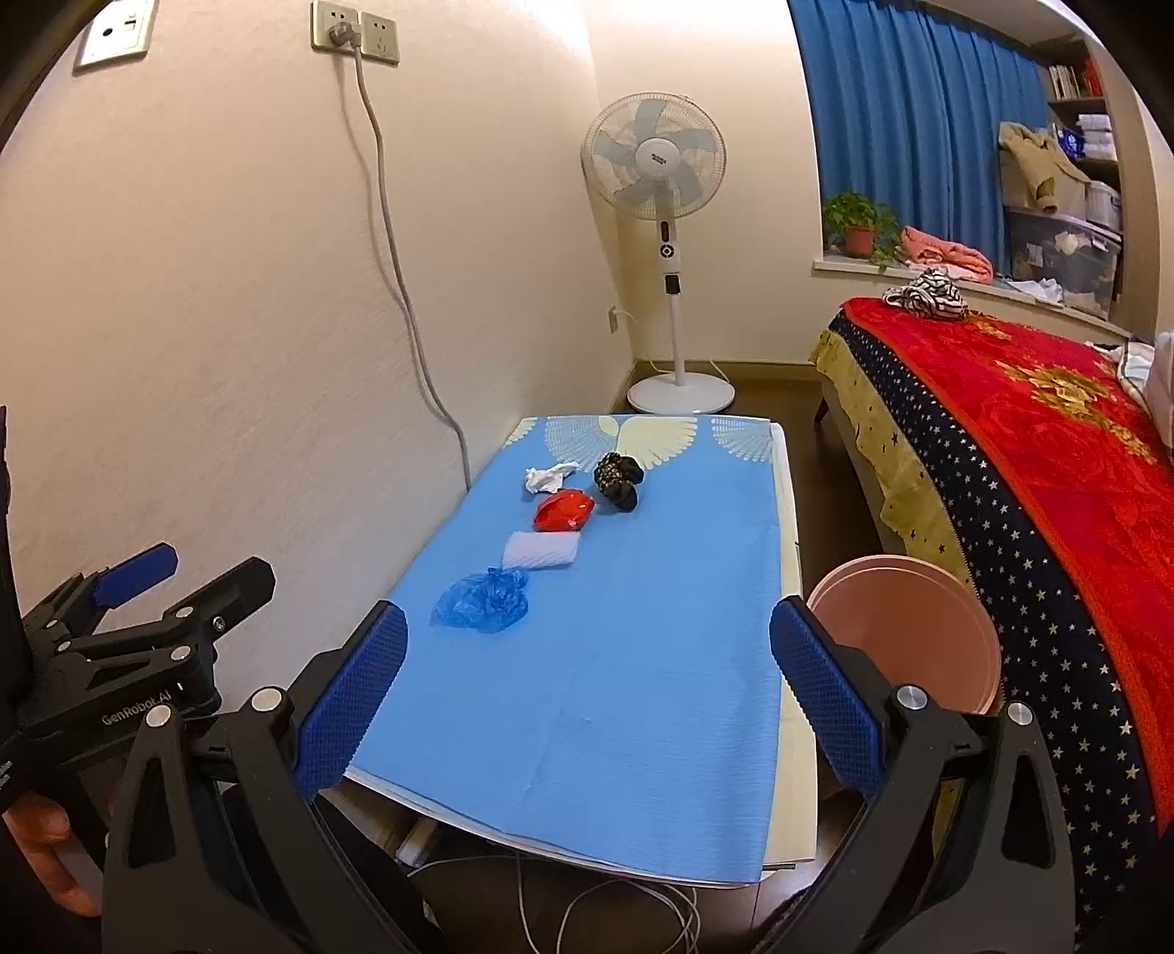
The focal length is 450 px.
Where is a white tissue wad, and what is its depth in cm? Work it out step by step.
Location: (527, 551)
Opposite edges: (504, 550), (577, 550)
Apparent size = 577 - 504 = 73 px
Actual size ≈ 9.1 cm
Distance from the camera = focal length · actual size / apparent size = 450 · 9.1 / 73 = 56.1 cm
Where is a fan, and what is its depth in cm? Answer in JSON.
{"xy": [654, 153], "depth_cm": 104.1}
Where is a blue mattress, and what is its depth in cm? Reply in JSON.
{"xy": [613, 726], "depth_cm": 34.1}
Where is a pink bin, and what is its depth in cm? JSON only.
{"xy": [919, 624], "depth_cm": 43.2}
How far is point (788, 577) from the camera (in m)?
0.444
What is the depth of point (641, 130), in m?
1.027
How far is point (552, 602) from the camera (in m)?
0.476
